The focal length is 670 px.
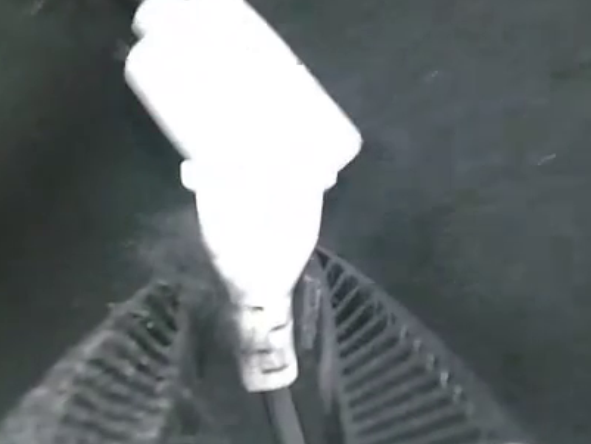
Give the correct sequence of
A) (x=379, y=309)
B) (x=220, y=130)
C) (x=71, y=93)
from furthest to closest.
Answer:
1. (x=71, y=93)
2. (x=220, y=130)
3. (x=379, y=309)

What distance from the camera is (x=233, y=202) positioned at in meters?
0.117

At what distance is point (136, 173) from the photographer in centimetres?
15.9

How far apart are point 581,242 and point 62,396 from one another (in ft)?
0.425

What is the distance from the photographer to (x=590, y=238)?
16.6cm

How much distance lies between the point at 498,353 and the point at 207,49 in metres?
0.101

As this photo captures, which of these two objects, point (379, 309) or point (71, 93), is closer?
point (379, 309)

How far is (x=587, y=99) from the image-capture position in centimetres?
16.3

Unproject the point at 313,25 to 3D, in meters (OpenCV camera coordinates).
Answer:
(0.004, -0.047, 0.158)

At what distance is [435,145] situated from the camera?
16.2 cm

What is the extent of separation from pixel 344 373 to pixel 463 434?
18mm

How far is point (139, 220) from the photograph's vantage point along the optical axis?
160 millimetres

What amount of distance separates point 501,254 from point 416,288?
2.3 cm

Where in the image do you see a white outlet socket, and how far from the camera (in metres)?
[238, 117], 0.127 metres

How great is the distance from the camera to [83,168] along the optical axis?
158mm

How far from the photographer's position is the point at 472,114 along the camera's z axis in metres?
0.162

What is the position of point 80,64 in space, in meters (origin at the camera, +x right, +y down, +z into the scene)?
(-0.050, -0.037, 0.156)

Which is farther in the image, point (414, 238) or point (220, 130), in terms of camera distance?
point (414, 238)
